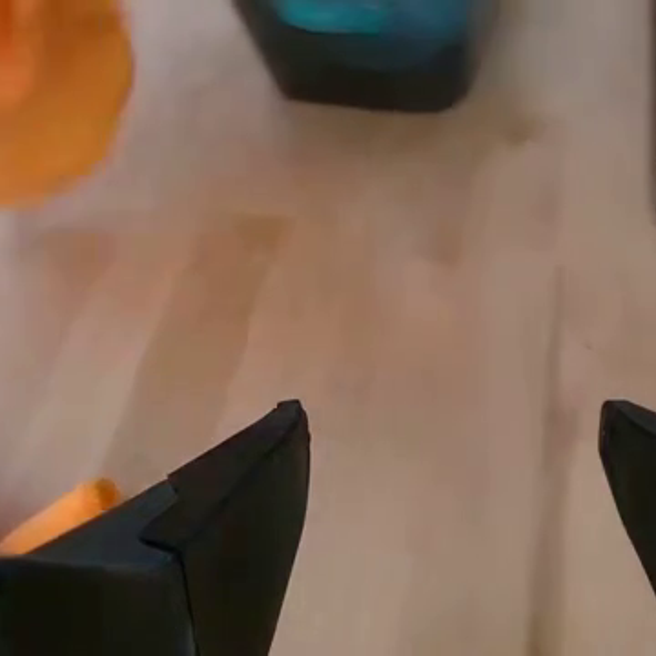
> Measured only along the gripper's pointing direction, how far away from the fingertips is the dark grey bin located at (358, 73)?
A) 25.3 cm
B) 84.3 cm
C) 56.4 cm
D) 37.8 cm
A
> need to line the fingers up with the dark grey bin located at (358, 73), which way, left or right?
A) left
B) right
A
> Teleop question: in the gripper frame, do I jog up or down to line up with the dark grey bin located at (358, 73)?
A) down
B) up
B
